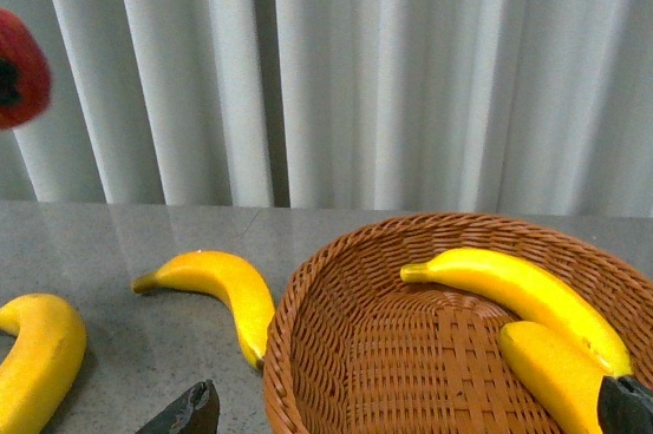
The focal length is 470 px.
Determine whether the gripper lies to the right or left of the banana at (18, 400) in image coordinates.
Answer:
right
Toward which side of the frame must the basket at (406, 426) be moved to get to the banana at (18, 400)? Say left or right.
Answer:
left
Would the gripper fingertips overshoot the banana at (18, 400) given a forward move of 30 cm? Return a boolean.
Answer:
true
